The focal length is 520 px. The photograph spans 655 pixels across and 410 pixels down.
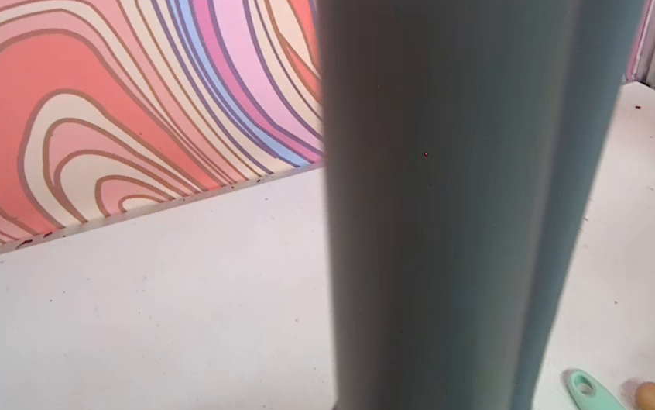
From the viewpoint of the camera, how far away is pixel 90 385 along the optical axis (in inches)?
14.59

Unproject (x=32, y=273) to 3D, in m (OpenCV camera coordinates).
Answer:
(-0.222, 0.045, 0.451)

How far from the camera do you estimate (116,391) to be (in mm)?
367

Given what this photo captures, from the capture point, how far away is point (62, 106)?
1.539 feet

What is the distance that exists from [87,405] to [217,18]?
302 mm

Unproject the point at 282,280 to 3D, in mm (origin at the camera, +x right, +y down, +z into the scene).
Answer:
(-31, 53, 433)

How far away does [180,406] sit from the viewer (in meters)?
0.354

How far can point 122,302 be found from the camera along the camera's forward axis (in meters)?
0.423

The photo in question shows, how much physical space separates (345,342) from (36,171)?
0.501 meters

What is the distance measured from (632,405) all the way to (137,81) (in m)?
0.453

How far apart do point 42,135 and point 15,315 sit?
0.141m

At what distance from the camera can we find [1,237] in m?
0.504

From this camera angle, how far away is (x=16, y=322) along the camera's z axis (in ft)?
1.362

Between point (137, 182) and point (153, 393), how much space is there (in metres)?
0.220

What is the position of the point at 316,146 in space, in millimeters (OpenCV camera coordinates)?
(-8, -63, 584)

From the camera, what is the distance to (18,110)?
1.508 feet

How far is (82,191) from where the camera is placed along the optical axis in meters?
0.510
